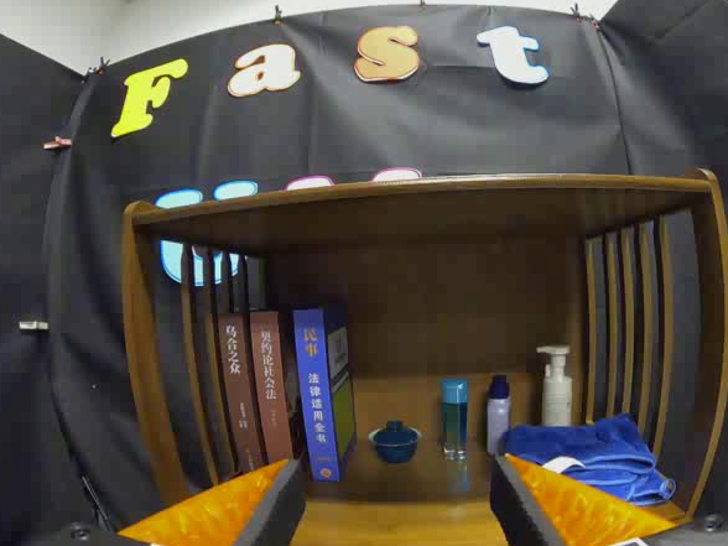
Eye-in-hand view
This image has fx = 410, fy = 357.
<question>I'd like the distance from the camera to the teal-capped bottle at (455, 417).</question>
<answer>21.3 inches</answer>
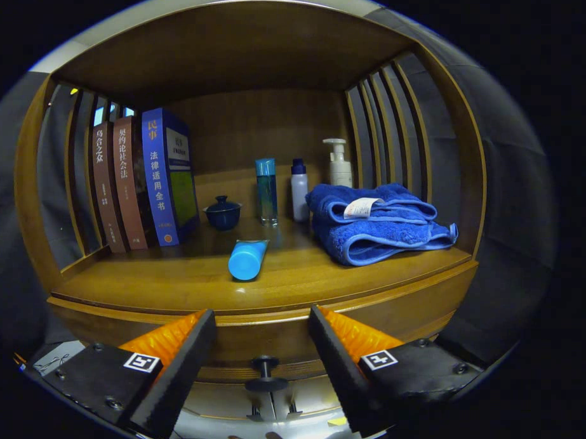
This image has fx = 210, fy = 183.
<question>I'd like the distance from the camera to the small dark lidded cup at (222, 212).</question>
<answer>14.0 inches</answer>
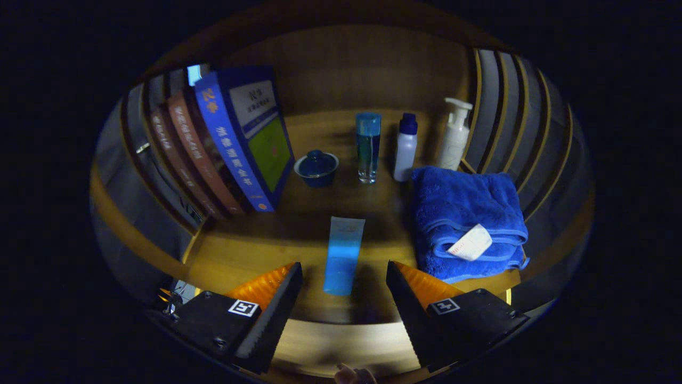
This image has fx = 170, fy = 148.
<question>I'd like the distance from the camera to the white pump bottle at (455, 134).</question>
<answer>8.8 inches</answer>
